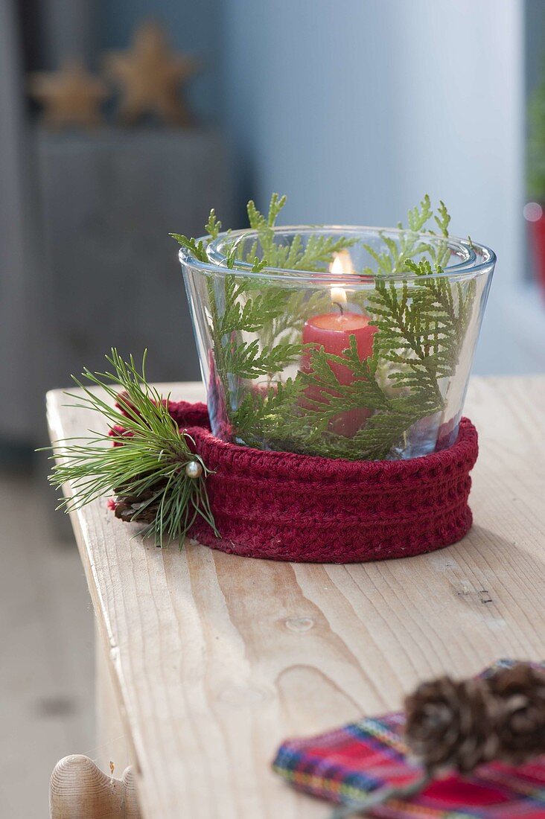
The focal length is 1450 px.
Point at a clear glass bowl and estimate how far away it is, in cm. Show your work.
Location: (336, 336)
Edge pixels: (196, 334), (474, 339)
Size in the image = √((474 - 196)² + (339 - 334)²) = 278 px
Actual size ≈ 13.2 cm
Distance from the camera = focal length × actual size / size in the image = 1450 × 13.2 / 278 = 68.8 cm
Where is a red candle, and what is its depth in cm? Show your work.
Location: (335, 345)
Edge pixels: (335, 289), (347, 436)
Size in the image = √((347 - 335)² + (436 - 289)²) = 147 px
Actual size ≈ 7.0 cm
Distance from the camera = focal length × actual size / size in the image = 1450 × 7.0 / 147 = 69.0 cm
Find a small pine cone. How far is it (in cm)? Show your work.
Location: (450, 725)
Edge pixels: (432, 680), (468, 771)
Size in the image = √((468 - 432)² + (771 - 680)²) = 98 px
Actual size ≈ 3.5 cm
Distance from the camera = focal length × actual size / size in the image = 1450 × 3.5 / 98 = 51.8 cm
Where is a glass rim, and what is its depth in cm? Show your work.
Location: (353, 278)
Edge pixels: (179, 256), (496, 259)
Size in the image = √((496 - 179)² + (259 - 256)²) = 317 px
Actual size ≈ 15.3 cm
Distance from the camera = focal length × actual size / size in the image = 1450 × 15.3 / 317 = 70.0 cm
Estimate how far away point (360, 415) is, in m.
0.689
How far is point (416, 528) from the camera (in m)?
0.702
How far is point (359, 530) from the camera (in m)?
0.692
